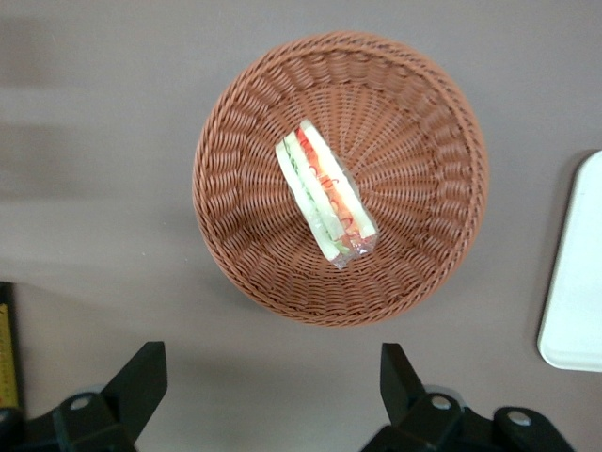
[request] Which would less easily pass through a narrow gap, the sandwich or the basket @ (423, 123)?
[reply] the basket
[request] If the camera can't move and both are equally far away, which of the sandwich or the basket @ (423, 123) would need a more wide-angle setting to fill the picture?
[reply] the basket
